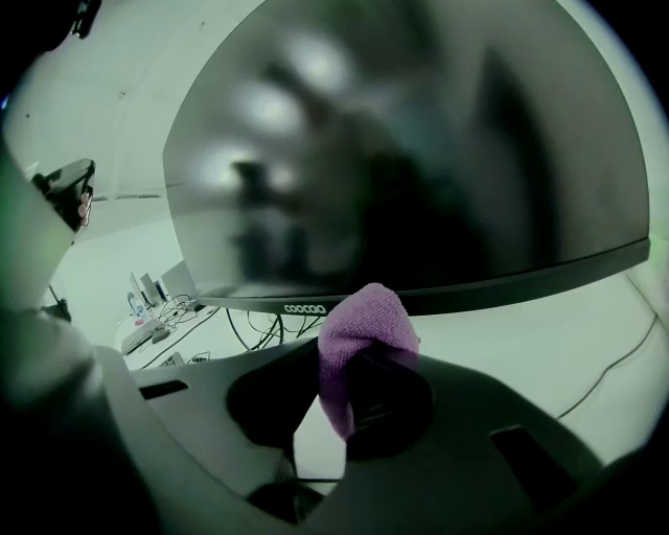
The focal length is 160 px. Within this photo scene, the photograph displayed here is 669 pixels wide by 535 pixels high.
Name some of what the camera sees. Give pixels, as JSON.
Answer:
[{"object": "purple cloth", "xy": [362, 327]}]

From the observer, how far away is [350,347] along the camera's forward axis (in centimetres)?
8.6

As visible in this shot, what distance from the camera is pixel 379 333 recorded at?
0.082 metres

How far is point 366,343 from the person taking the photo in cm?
8.7
